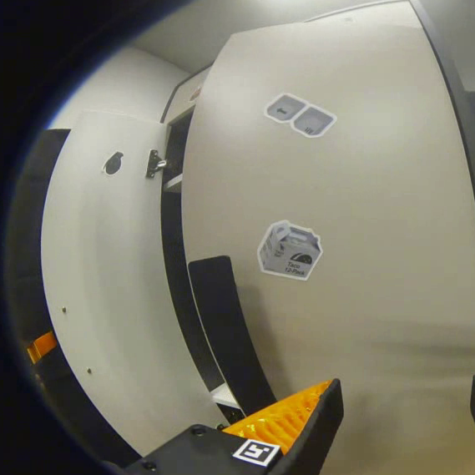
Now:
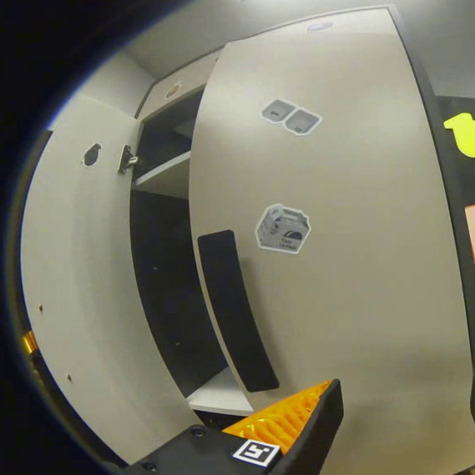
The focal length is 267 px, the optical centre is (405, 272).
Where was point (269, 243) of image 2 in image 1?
[277, 264]
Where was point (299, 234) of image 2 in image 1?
[308, 256]
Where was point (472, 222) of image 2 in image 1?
out of view
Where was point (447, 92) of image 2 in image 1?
out of view
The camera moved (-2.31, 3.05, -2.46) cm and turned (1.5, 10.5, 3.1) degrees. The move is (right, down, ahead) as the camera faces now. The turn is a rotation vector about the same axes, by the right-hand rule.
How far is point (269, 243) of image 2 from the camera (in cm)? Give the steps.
In image 1: (277, 264)
Lens distortion: too large to triangulate
Estimated depth ≈ 19.6 cm
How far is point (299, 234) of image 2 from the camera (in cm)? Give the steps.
In image 1: (308, 256)
Lens distortion: too large to triangulate
Estimated depth ≈ 20.5 cm
